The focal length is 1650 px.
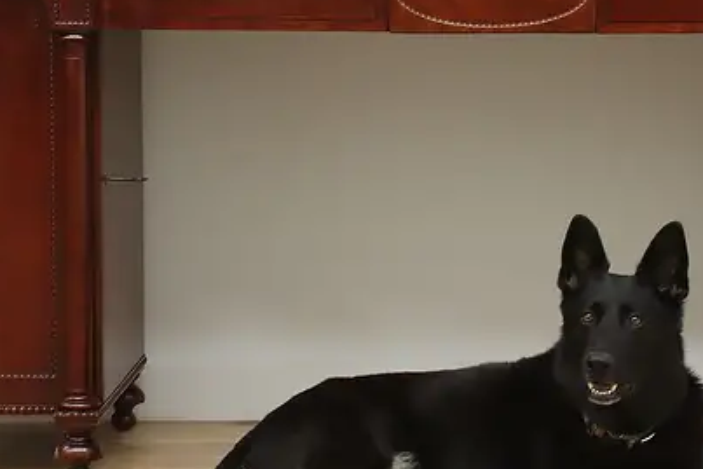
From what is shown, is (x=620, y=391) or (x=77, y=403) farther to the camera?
(x=77, y=403)

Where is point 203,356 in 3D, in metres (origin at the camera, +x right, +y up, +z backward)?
(-0.31, -0.26, -3.57)

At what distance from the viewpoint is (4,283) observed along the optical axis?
306 cm

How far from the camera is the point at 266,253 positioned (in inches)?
140

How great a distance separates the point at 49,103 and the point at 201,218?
0.62m

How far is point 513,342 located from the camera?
3521 mm

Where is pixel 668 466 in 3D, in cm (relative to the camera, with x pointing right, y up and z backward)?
(51, -37, -265)

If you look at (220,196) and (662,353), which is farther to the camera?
(220,196)

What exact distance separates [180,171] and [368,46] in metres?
0.48

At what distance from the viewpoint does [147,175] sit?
354 centimetres

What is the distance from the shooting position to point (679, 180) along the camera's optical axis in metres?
3.45

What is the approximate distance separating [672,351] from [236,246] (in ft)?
3.92

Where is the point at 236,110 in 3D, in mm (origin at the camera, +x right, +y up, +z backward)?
(-243, 263, -3512)

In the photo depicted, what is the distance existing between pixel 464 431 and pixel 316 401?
0.25 meters

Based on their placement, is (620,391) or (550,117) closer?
(620,391)

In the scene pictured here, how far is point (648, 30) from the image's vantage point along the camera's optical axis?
287 centimetres

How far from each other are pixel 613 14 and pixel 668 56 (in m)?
0.60

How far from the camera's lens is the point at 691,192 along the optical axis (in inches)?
136

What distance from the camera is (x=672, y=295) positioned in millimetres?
2671

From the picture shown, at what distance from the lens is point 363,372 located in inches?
140

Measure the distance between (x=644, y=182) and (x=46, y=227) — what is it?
1245mm
